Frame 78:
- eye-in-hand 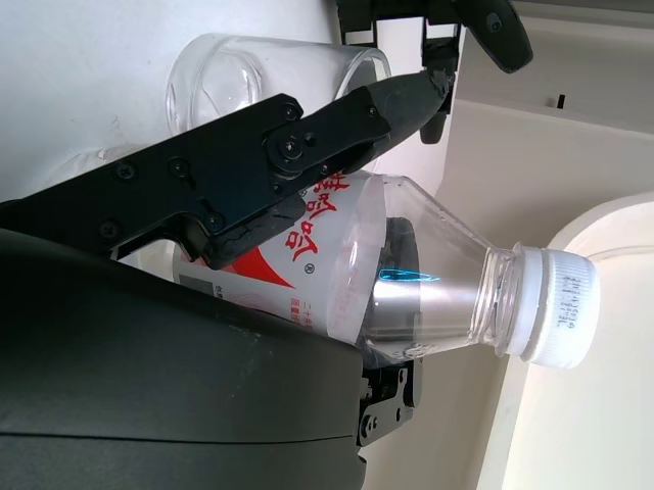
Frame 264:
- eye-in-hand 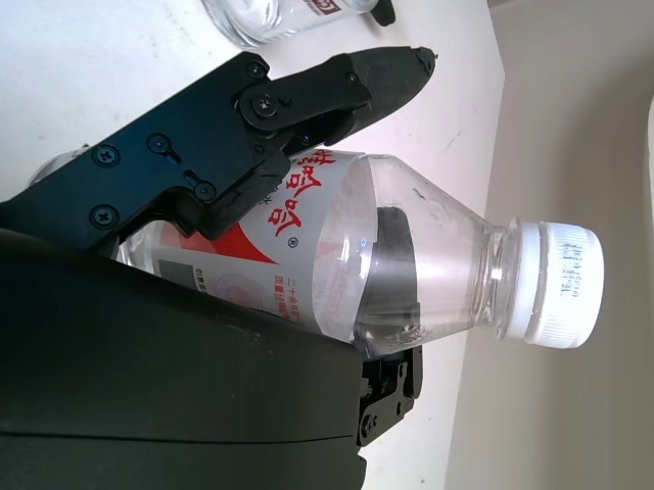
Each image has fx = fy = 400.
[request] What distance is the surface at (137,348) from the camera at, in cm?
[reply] 5 centimetres.
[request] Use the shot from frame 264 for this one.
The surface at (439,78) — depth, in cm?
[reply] 56 centimetres.
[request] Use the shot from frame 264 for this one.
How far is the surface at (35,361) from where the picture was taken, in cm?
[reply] 4 centimetres.
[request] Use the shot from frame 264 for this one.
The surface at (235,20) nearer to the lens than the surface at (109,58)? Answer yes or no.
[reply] No.
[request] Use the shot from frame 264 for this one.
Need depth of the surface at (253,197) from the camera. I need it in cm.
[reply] 8 centimetres.
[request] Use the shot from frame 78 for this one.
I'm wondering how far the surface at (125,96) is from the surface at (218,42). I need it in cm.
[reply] 5 centimetres.
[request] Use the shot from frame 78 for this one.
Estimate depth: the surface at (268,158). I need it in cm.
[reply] 8 centimetres.
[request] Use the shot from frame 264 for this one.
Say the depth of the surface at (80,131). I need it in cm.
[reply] 18 centimetres.
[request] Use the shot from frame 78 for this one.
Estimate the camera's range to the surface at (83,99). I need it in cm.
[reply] 14 centimetres.
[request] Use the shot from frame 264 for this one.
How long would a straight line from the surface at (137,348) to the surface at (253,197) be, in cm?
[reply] 4 centimetres.
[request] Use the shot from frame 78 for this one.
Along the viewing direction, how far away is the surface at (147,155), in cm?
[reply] 7 centimetres.
